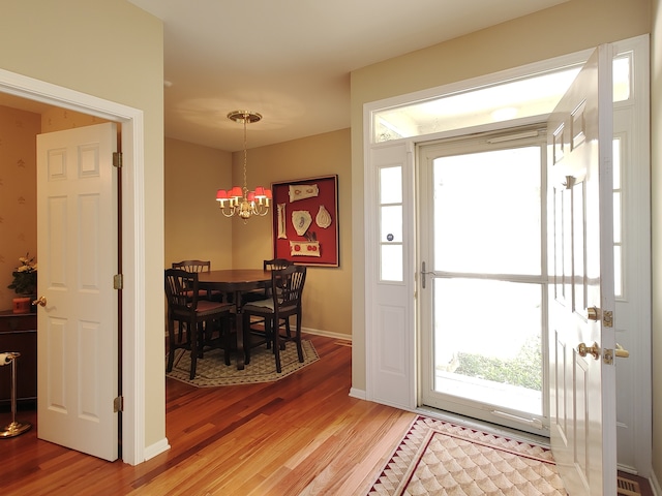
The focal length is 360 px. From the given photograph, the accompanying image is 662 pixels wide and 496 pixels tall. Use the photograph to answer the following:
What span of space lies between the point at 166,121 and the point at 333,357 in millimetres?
3473

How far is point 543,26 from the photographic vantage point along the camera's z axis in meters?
2.24

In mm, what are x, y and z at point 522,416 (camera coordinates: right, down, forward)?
(1325, 1168, 2451)

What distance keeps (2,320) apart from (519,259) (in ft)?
12.7

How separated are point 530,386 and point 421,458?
96 cm

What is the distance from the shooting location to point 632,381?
6.48 ft

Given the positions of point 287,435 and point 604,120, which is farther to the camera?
point 287,435

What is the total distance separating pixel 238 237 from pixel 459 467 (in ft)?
15.3

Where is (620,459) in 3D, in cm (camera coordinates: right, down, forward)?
(164, 120, 202)

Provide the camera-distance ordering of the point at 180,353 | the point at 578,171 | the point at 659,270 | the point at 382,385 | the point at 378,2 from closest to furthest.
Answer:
the point at 578,171 < the point at 659,270 < the point at 378,2 < the point at 382,385 < the point at 180,353

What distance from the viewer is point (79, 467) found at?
2072 mm

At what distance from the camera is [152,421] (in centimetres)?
220

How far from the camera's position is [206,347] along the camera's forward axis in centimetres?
433

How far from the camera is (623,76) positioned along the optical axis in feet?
6.68

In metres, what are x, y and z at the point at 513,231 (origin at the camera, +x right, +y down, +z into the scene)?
(1.29, -0.11, 2.51)

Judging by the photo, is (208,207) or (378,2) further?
(208,207)

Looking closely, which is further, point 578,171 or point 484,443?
point 484,443

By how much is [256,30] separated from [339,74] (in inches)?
35.0

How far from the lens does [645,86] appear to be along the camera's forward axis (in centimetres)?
195

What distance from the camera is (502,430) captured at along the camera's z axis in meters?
2.46

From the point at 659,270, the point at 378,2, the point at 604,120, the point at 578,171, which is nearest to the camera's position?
the point at 604,120

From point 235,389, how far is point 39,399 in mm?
1384

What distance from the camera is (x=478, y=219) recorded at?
2.65m
